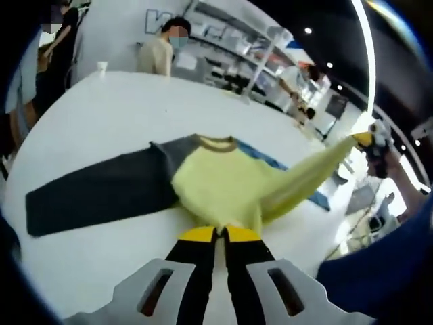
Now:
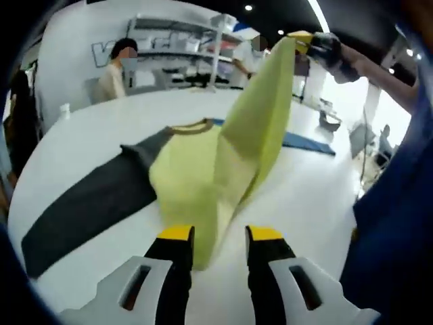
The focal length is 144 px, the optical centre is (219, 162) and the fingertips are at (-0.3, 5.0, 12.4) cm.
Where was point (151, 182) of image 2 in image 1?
[170, 190]
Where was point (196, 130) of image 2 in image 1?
[220, 148]
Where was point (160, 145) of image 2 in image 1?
[185, 153]
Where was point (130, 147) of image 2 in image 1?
[158, 146]
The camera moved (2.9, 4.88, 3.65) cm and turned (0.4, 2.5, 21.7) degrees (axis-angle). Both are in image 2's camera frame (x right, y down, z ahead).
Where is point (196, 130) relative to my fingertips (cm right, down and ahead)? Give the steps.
Match in image 1: (220, 148)
Lens distortion: small
Corrected for the turn = (220, 148) rotated by (-0.4, -2.5, -21.7) degrees = (209, 151)
Parallax in y = 151 - 130 = 21 px
Pixels from centre = 151 - 162 = -11 px
Depth = (focal length * move down - pixels from centre * move ahead) / parallax = (144 * 4.88 - (-11) * 3.65) / 21 = (702.72 - (-40.15)) / 21 = 742.87 / 21 = 35.4 cm
Right of the camera: about -5.9 cm
Down from the camera: about -8.2 cm
From the fingertips = (right, down, depth) - fingertips = (-5.9, -8.2, 35.4) - (-0.3, 5.0, 12.4) = (-5.6, -13.2, 23.0) cm
Between the fingers? no
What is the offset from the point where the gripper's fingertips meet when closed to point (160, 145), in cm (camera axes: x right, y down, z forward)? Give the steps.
Match in image 1: (185, 153)
Lens distortion: too large to triangulate
Depth by eye: about 27.6 cm
Right of the camera: about -12.3 cm
Down from the camera: about -3.6 cm
From the fingertips = (right, down, depth) - fingertips = (-12.3, -3.6, 27.6) - (-0.3, 5.0, 12.4) = (-12.0, -8.6, 15.2) cm
Between the fingers? no
